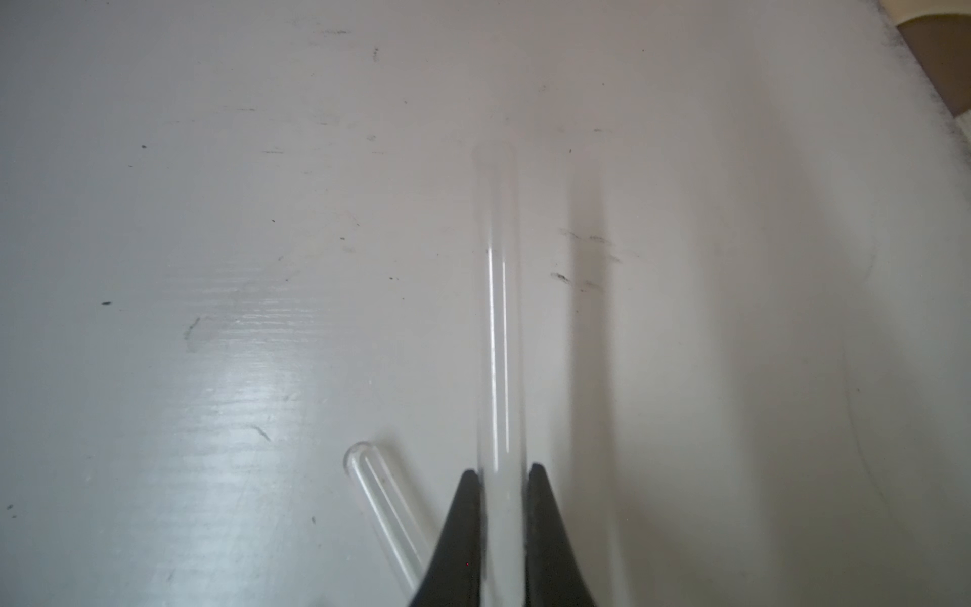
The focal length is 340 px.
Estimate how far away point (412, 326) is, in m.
0.156
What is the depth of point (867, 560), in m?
0.135
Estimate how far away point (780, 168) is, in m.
0.200
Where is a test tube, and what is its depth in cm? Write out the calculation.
Position in the image: (402, 536)
Edges: (372, 525), (409, 507)
Size in the image = sqrt((409 - 372)^2 + (525 - 507)^2) = 41 px
True size ≈ 1.5 cm
Depth = focal length * true size / size in the image = 340 * 1.5 / 41 = 12.4 cm
